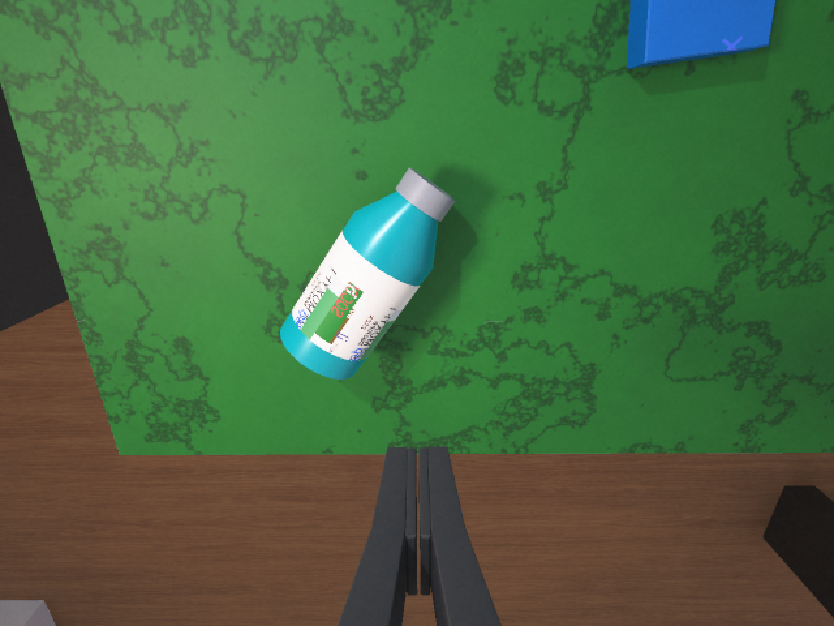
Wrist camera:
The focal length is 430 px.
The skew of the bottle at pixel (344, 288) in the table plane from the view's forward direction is 37°.
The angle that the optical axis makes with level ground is 68°.
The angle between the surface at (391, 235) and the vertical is 58°.
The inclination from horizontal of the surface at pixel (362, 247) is 31°.
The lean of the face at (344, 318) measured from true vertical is 88°.
